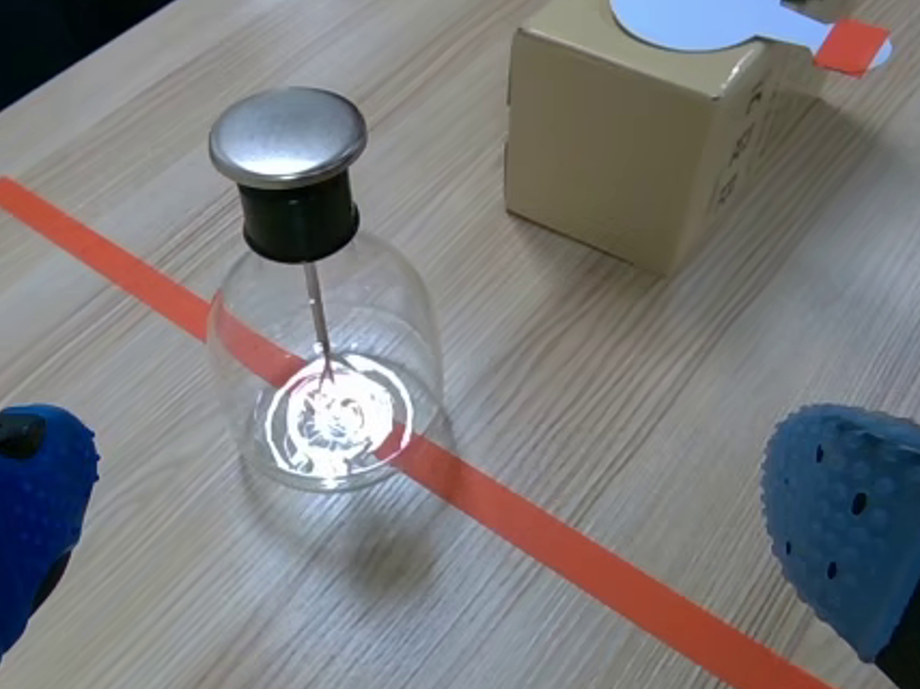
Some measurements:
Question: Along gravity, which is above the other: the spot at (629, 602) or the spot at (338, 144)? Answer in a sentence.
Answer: It's the spot at (338, 144).

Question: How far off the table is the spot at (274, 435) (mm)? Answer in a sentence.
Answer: It's 41 mm up.

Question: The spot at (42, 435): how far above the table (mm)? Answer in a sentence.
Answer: It's 236 mm up.

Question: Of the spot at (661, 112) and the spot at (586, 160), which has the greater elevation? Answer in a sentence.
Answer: The spot at (661, 112) is higher.

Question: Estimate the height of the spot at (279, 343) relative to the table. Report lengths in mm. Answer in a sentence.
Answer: Its height is 82 mm.

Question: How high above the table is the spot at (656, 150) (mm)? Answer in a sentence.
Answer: Its height is 67 mm.

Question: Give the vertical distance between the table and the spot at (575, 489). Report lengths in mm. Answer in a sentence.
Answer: It's 0 mm up.

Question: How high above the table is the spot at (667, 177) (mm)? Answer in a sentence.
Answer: It's 56 mm up.

